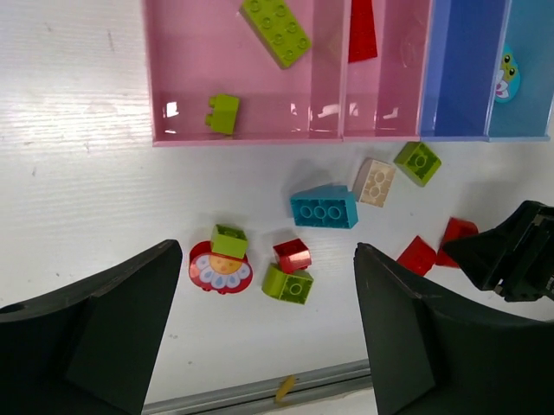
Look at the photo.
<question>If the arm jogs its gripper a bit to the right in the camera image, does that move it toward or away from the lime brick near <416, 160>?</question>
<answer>toward</answer>
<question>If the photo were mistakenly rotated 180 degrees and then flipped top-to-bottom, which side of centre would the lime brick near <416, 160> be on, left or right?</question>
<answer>left</answer>
